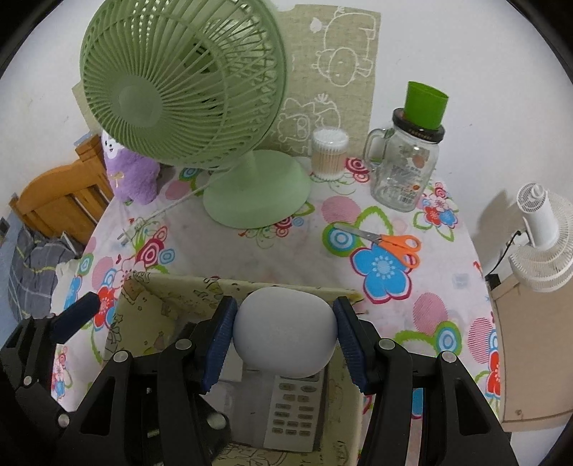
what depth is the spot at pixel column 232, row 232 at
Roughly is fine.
About 300mm
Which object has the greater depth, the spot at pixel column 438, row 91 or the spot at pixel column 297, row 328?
The spot at pixel column 438, row 91
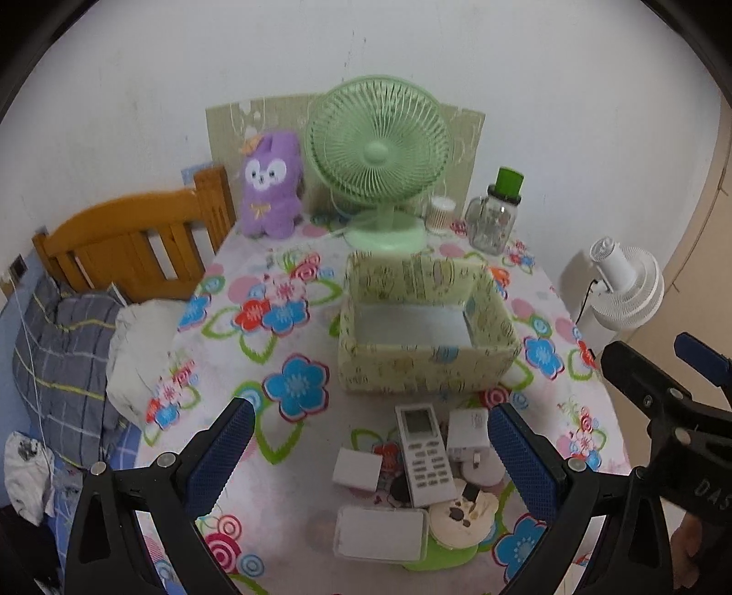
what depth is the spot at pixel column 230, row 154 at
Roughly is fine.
About 483mm
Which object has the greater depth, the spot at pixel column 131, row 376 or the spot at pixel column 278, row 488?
The spot at pixel column 131, row 376
